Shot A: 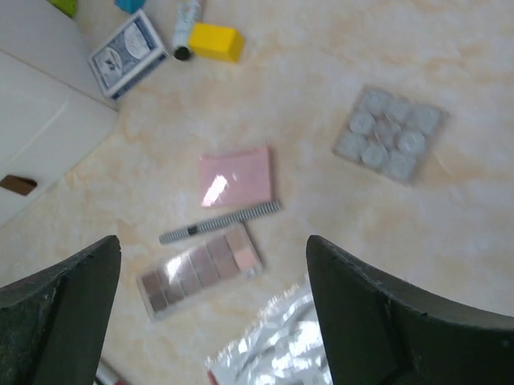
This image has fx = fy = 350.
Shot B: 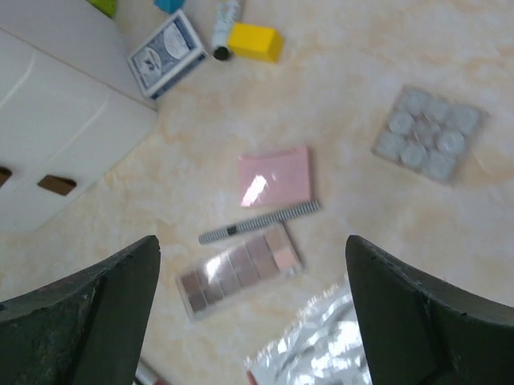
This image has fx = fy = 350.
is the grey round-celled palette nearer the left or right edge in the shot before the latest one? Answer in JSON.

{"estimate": "right"}

